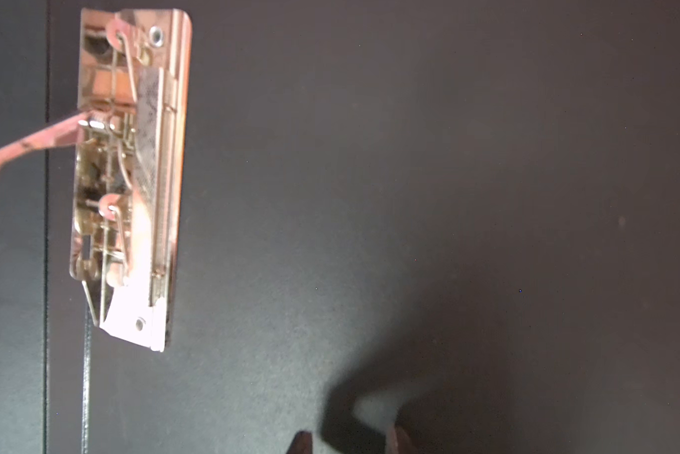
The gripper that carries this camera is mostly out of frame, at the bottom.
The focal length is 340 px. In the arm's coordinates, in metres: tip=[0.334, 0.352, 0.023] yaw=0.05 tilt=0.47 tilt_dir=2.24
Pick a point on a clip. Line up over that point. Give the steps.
Clip: at (125, 126)
Where the gripper would land: (348, 435)
Gap right in the image ≈ -0.072 m
Gap up in the image ≈ 0.089 m
Image right, in the arm's axes = (cos(yaw), sin(yaw)) = (cos(0.05), sin(0.05)) = (0.999, 0.050)
Image up, in the arm's axes = (-sin(yaw), cos(yaw)) = (-0.050, 0.999)
Move = gap right · image right + gap up · image up = -0.072 · (0.999, 0.050) + 0.089 · (-0.050, 0.999) = (-0.076, 0.085) m
Target = tip + move = (0.334, 0.352) + (-0.076, 0.085) = (0.258, 0.437) m
Length of the move = √((-0.076)² + 0.085²) = 0.114 m
Lined up already (within 0.02 m)? 0.114 ≥ 0.02, so no
